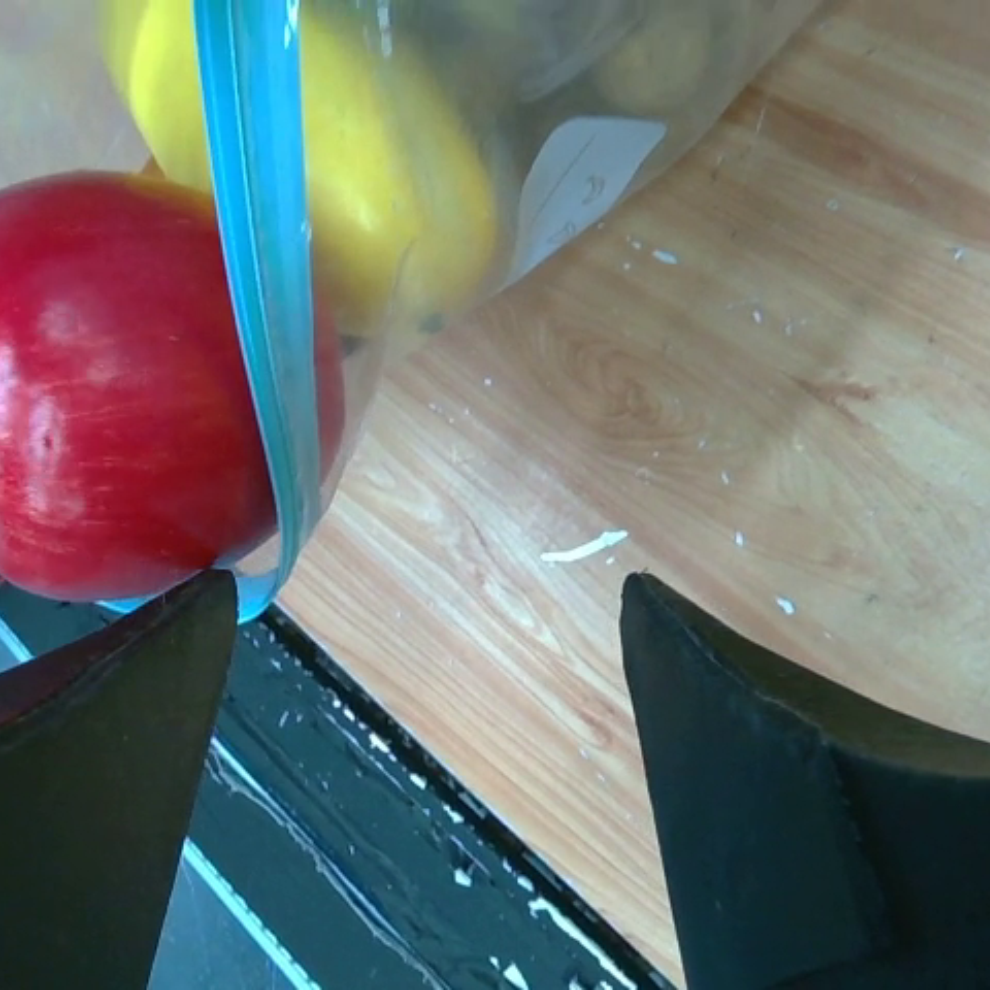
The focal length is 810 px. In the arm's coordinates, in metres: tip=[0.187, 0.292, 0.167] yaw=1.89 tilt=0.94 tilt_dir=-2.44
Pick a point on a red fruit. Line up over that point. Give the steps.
Red fruit: pixel (69, 314)
Going straight down, the gripper lands at: (633, 537)
Offset right in the image ~ -0.039 m
Offset up in the image ~ 0.048 m
Image right, in the arm's axes = (cos(yaw), sin(yaw)) = (cos(1.89), sin(1.89)) = (-0.314, 0.949)
Image up, in the arm's axes = (-sin(yaw), cos(yaw)) = (-0.949, -0.314)
Move = offset right * image right + offset up * image up = -0.039 * (-0.314, 0.949) + 0.048 * (-0.949, -0.314) = (-0.033, -0.052) m
Goal = tip + move = (0.187, 0.292) + (-0.033, -0.052) = (0.154, 0.240) m
Length of the move = sqrt((-0.033)**2 + (-0.052)**2) = 0.062 m
Lined up before the move (within 0.02 m)? 0.062 >= 0.02, so no
